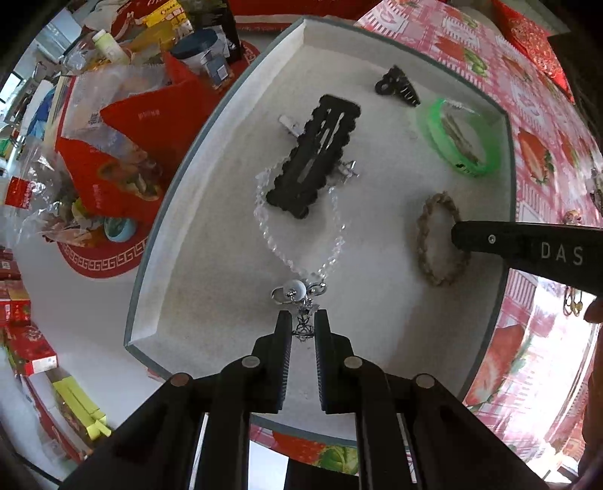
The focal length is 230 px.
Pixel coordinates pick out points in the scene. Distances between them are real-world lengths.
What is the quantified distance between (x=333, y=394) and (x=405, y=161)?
150 mm

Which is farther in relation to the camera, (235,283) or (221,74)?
(221,74)

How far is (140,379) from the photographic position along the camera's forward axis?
40.3 centimetres

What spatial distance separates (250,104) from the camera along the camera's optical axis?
14.0 cm

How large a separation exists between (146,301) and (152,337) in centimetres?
2.9

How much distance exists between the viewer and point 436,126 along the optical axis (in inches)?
5.47

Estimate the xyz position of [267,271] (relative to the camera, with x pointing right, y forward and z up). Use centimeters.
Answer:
(-2.2, 13.7, -0.9)

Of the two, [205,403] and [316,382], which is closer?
[205,403]

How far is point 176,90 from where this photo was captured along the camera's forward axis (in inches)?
7.29

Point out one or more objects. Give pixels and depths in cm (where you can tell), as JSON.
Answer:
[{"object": "white-lined tray", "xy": [211, 241], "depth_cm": 13.8}, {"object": "clear bead necklace", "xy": [263, 218]}, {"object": "black scalloped hair clip", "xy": [314, 154], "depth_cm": 12.8}]

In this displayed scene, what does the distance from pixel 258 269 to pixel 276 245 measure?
1.8 centimetres

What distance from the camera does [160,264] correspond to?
0.121m

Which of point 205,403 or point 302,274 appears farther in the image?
point 302,274

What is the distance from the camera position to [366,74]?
0.149 metres

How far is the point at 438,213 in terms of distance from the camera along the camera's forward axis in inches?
5.57

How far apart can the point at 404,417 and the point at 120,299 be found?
540 mm

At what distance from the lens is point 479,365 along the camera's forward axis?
10.5cm

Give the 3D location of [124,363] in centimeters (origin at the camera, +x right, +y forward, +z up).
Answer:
(-44.6, 40.4, -26.2)
